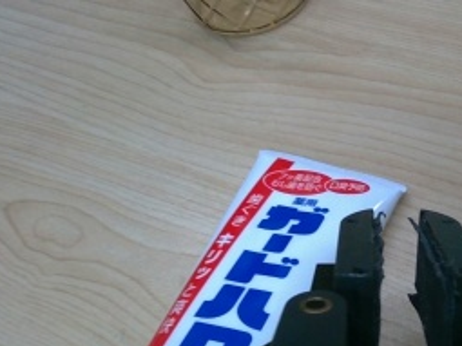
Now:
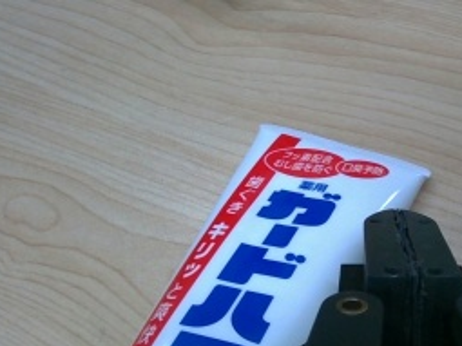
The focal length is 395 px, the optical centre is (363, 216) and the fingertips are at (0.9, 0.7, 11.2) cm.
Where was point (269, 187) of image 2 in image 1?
[267, 203]
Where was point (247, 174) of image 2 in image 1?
[248, 193]
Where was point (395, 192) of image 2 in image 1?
[376, 205]
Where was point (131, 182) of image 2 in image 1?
[146, 202]
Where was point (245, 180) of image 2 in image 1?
[247, 197]
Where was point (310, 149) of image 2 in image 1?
[302, 170]
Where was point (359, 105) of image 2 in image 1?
[345, 132]
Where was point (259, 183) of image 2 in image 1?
[259, 200]
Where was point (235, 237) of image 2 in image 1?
[239, 245]
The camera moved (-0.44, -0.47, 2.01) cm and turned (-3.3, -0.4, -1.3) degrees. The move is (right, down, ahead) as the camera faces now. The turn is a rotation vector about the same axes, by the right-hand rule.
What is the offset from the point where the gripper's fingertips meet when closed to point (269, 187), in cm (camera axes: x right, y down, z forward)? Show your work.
Match in image 1: (267, 203)
Lens distortion: small
Without the rotation = (267, 203) rotated by (3.3, 0.4, 1.3) degrees = (270, 178)
Shift in y = 178 − 187 = -9 px, too small to triangulate
Depth ≈ 12.0 cm
Right of the camera = (x − centre x) × depth ÷ focal length = (269 − 363) × 12.0 ÷ 395 = -2.9 cm
Down from the camera = (y − centre y) × depth ÷ focal length = (187 − 216) × 12.0 ÷ 395 = -0.9 cm
From the fingertips = (right, down, depth) − fingertips = (-2.9, -0.9, 12.0) − (0.9, 0.7, 11.2) = (-3.8, -1.6, 0.8) cm
If I closed now, would that point be between the fingertips? maybe
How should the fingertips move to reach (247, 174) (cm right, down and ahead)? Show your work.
Match in image 1: (248, 193)
Lens distortion: small
Without the rotation = (248, 193) rotated by (3.3, 0.4, 1.3) degrees = (251, 168)
Shift in y = 168 − 174 = -6 px, too small to triangulate
Depth ≈ 12.3 cm
Right of the camera = (x − centre x) × depth ÷ focal length = (247 − 363) × 12.3 ÷ 395 = -3.6 cm
Down from the camera = (y − centre y) × depth ÷ focal length = (174 − 216) × 12.3 ÷ 395 = -1.3 cm
From the fingertips = (right, down, depth) − fingertips = (-3.6, -1.3, 12.3) − (0.9, 0.7, 11.2) = (-4.5, -2.0, 1.1) cm
If I closed now, would that point be between the fingertips? no
